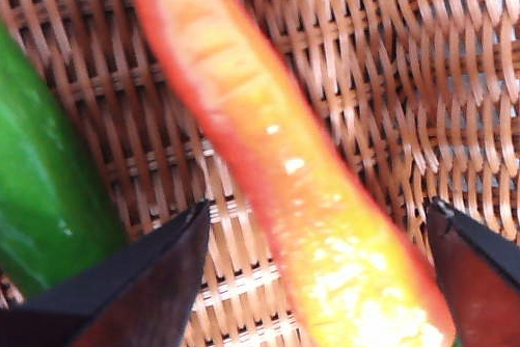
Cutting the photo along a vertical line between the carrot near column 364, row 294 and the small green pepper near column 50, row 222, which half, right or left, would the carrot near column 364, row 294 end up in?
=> Right.
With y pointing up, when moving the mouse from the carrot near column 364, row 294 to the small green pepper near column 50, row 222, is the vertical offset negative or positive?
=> Positive.
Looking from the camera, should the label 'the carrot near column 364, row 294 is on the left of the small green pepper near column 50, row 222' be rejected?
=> Yes.
